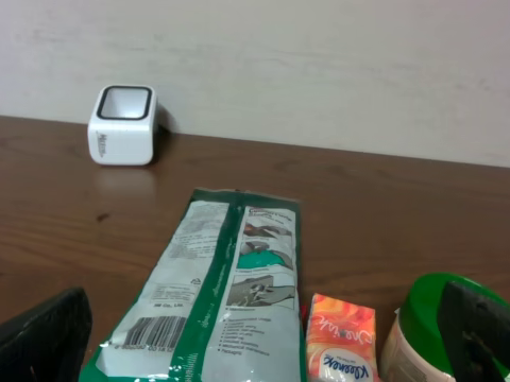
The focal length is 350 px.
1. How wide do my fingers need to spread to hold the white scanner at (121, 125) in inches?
3.6 inches
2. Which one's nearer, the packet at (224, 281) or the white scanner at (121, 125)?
The packet
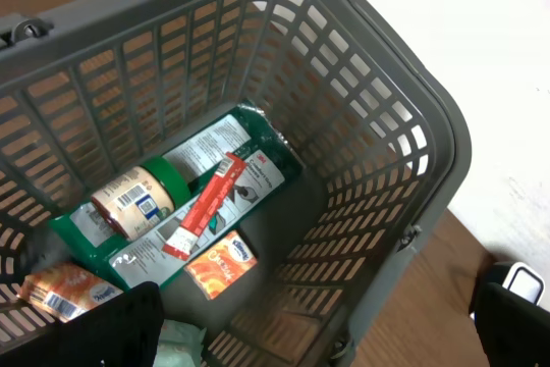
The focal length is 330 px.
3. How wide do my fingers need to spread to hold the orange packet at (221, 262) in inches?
2.0 inches
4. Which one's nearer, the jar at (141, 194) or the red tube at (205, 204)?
The jar
